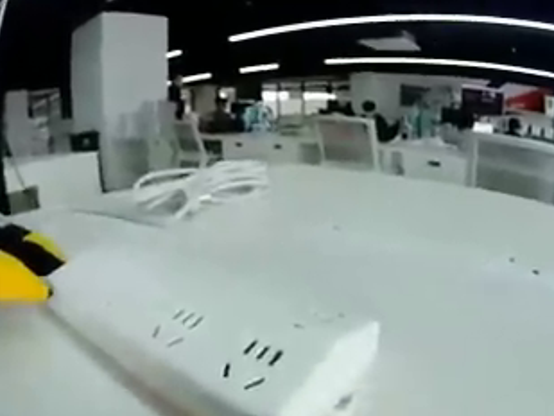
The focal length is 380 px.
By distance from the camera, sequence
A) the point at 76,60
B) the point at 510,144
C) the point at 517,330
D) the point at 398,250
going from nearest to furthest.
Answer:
the point at 517,330 < the point at 398,250 < the point at 510,144 < the point at 76,60

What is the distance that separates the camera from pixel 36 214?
56.7cm

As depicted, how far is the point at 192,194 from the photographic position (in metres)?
0.49

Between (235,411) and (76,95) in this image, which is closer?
(235,411)

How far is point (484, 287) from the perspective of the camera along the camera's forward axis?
27.9cm

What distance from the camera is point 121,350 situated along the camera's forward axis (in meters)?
0.16

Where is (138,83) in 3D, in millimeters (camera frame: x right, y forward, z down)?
(-1643, 4321, -1589)

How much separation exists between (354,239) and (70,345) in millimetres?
288

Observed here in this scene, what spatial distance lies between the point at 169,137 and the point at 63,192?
1.76 metres

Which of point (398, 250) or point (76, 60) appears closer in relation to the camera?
point (398, 250)

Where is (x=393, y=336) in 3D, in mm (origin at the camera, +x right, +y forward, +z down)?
(72, 215, 75)

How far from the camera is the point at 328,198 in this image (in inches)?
23.61

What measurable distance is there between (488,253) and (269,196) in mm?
347

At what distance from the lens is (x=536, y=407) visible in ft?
0.47

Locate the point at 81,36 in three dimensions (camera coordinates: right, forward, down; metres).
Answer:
(-2.460, 4.191, -2.371)

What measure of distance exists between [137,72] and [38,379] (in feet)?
15.65

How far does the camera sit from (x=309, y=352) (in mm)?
146

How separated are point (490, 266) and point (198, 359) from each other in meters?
0.30

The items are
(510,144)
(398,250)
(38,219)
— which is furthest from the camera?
(510,144)

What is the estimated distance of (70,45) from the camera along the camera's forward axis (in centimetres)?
440.2

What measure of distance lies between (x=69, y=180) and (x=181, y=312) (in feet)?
6.64

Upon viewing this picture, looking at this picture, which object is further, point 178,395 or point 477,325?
point 477,325

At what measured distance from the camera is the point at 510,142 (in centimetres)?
121.1
